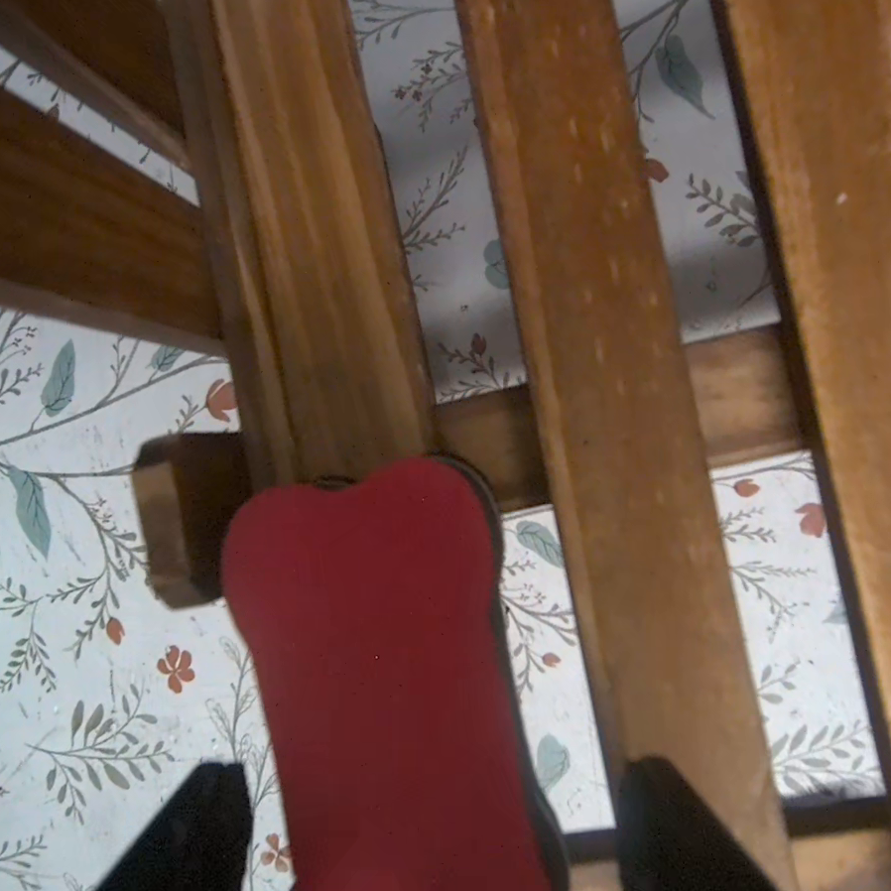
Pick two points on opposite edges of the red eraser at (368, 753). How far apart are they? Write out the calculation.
True size ~ 3.2 cm
Opposite edges: (278, 769), (516, 729)
Size in pixels = sqrt((516 - 278)**2 + (769 - 729)**2) = 241 px
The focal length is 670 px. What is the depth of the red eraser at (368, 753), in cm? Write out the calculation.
Distance = focal length * true size / size in pixels = 670 * 3.2 / 241 = 8.9 cm
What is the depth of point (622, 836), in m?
0.092
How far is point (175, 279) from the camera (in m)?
0.105
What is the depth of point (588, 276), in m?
0.102
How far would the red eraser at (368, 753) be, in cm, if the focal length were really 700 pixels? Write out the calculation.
Distance = focal length * true size / size in pixels = 700 * 3.2 / 241 = 9.3 cm
